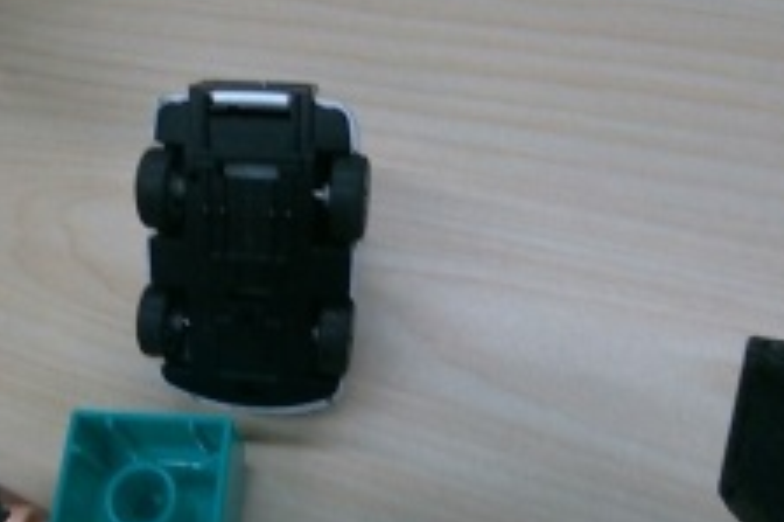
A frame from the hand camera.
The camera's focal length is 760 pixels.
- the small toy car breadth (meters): 0.040
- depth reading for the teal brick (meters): 0.146
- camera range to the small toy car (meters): 0.146
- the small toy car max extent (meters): 0.064
